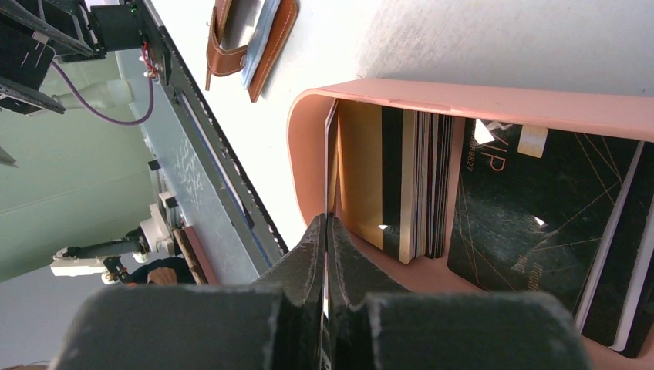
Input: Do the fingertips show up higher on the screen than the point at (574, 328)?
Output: yes
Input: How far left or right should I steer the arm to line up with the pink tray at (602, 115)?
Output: 7.0 centimeters right
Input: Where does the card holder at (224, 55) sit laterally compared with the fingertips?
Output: 7.6 centimeters left
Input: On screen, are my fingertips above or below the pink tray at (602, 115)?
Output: below
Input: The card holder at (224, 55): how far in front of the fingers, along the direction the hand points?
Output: 14.8 centimeters
